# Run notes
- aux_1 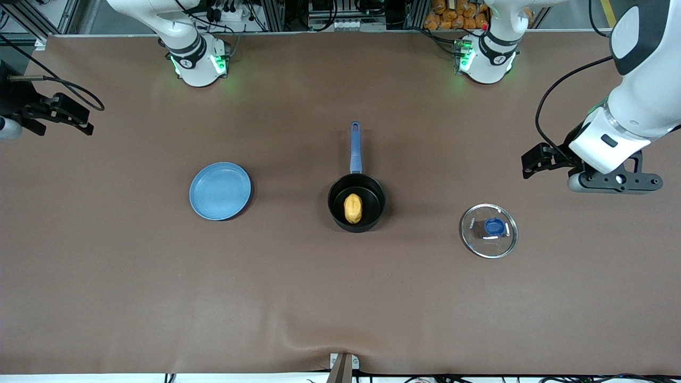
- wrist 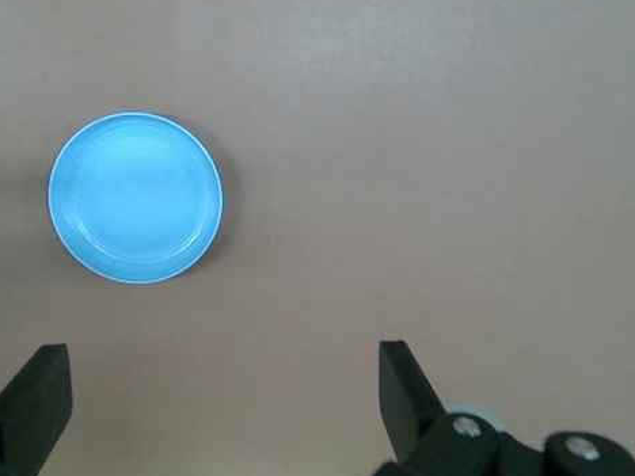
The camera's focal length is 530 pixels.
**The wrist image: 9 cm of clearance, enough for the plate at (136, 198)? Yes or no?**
No.

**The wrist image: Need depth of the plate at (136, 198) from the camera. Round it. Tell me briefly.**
Estimated at 60 cm.

